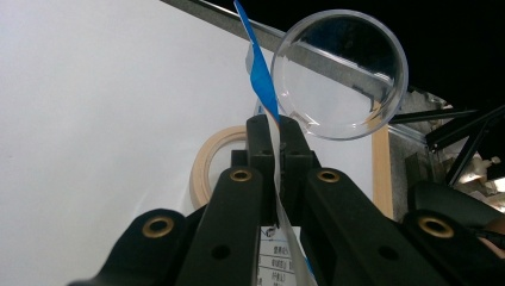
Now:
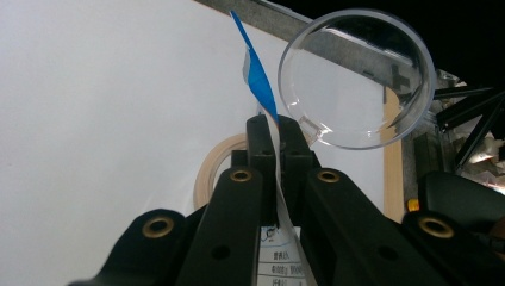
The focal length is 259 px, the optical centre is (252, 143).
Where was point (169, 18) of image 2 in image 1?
[170, 29]
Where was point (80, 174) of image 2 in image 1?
[77, 169]
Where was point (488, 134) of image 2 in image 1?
[476, 154]
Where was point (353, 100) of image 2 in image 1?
[343, 110]
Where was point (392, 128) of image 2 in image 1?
[377, 117]
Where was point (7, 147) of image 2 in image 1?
[7, 140]
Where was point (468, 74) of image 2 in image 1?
[454, 96]
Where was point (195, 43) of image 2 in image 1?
[194, 53]
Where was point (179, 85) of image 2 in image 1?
[177, 90]
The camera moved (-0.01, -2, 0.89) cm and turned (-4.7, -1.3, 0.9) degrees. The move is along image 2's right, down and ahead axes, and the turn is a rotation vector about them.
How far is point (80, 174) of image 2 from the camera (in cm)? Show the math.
In image 1: (77, 169)
Lens distortion: small
With the camera's turn undone = (77, 169) rotated by (4.7, 1.3, -0.9) degrees = (87, 150)
Parallax in y = 150 − 174 = -24 px
Pixels from centre = 150 − 143 = 7 px
Depth = (focal length × move down − pixels from centre × move ahead) / parallax = (259 × (-2) − 7 × 0.89) / (-24) = (-518 − 6.23) / (-24) = -524.23 / (-24) = 21.8 cm
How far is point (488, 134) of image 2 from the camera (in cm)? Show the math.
In image 1: (476, 154)
Lens distortion: small
With the camera's turn undone = (476, 154) rotated by (4.7, 1.3, -0.9) degrees = (487, 129)
Parallax in y = 129 − 134 = -5 px, too small to triangulate
Depth by eye ≈ 129.4 cm
